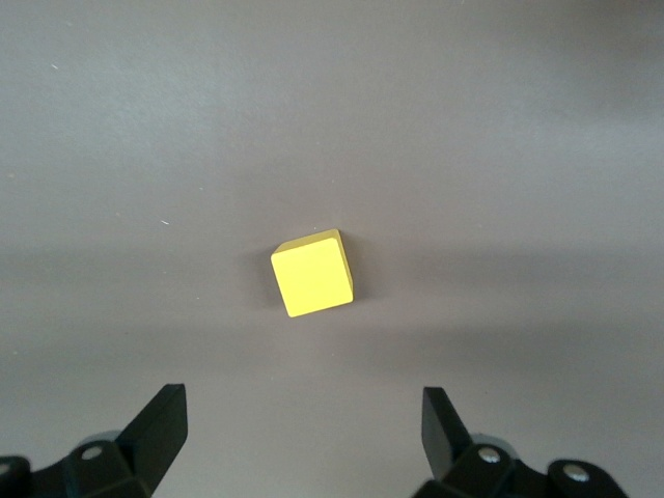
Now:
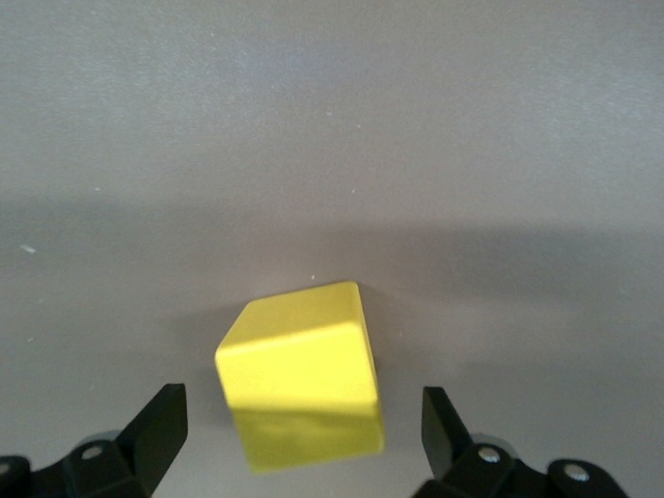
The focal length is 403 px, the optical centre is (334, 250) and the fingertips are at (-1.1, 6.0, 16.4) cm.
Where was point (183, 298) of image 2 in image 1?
[247, 244]
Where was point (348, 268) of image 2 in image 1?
[333, 222]
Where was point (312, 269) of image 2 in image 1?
[314, 223]
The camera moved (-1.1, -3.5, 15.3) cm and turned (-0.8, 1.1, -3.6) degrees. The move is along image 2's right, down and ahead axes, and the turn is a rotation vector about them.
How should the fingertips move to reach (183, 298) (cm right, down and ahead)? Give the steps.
In image 1: (247, 244)
Lens distortion: small
Corrected for the turn = (247, 244) rotated by (0.8, -1.1, 3.6) degrees = (240, 233)
Parallax in y = 233 - 298 = -65 px
Pixels from centre = 233 - 250 = -17 px
Depth = (focal length * move down - pixels from centre * move ahead) / parallax = (403 * (-3.5) - (-17) * 15.3) / (-65) = (-1410.5 - (-260.1)) / (-65) = -1150.4 / (-65) = 17.7 cm
Right of the camera = (x - centre x) * depth / focal length = (183 - 334) * 17.7 / 403 = -6.6 cm
Down from the camera = (y - centre y) * depth / focal length = (298 - 250) * 17.7 / 403 = 2.1 cm
Offset = (right, down, depth) - fingertips = (-6.6, 2.1, 17.7) - (-1.1, 6.0, 16.4) = (-5.5, -3.9, 1.3) cm
Between the fingers? no
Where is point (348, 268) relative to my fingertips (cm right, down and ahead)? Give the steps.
In image 1: (333, 222)
Lens distortion: small
Corrected for the turn = (333, 222) rotated by (0.8, -1.1, 3.6) degrees = (327, 216)
Parallax in y = 216 - 268 = -52 px
Pixels from centre = 216 - 250 = -34 px
Depth = (focal length * move down - pixels from centre * move ahead) / parallax = (403 * (-3.5) - (-34) * 15.3) / (-52) = (-1410.5 - (-520.2)) / (-52) = -890.3 / (-52) = 17.1 cm
Right of the camera = (x - centre x) * depth / focal length = (348 - 334) * 17.1 / 403 = 0.6 cm
Down from the camera = (y - centre y) * depth / focal length = (268 - 250) * 17.1 / 403 = 0.8 cm
Offset = (right, down, depth) - fingertips = (0.6, 0.8, 17.1) - (-1.1, 6.0, 16.4) = (1.7, -5.2, 0.7) cm
Between the fingers? no
